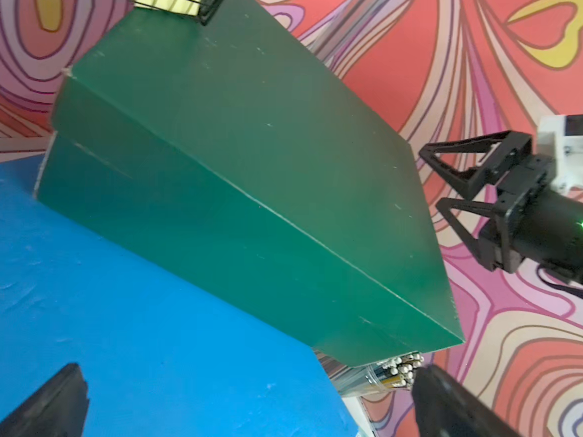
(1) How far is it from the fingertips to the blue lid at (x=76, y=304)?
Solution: The blue lid at (x=76, y=304) is 18 cm away.
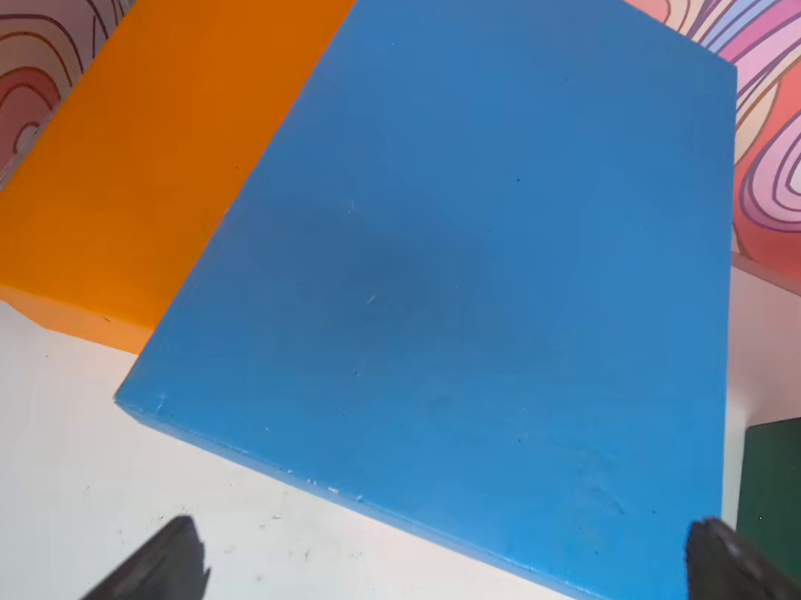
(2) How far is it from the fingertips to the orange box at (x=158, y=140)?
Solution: The orange box at (x=158, y=140) is 33 cm away.
